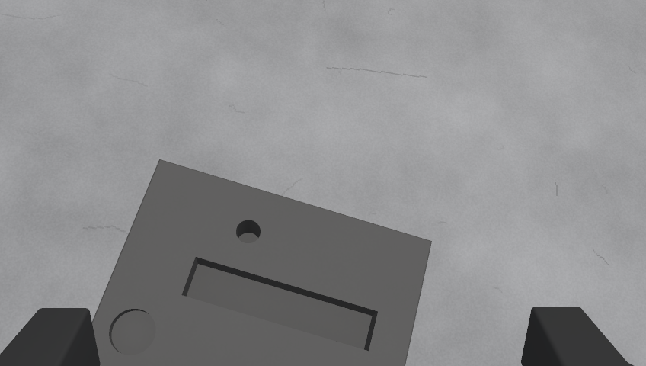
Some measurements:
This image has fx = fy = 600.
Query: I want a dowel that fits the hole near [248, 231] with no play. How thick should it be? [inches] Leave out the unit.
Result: 0.3
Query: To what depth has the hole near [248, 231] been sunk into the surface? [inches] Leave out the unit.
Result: 0.6
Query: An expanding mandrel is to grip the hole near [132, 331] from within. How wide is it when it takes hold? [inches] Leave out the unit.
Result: 0.6
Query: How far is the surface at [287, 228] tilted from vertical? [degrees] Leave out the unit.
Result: 90
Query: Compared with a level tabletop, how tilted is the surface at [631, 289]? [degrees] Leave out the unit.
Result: 0
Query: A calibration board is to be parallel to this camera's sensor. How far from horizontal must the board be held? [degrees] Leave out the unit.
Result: 21
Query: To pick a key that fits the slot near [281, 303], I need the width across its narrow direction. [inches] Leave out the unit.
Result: 0.5
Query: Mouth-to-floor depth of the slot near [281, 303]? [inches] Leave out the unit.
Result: 0.4
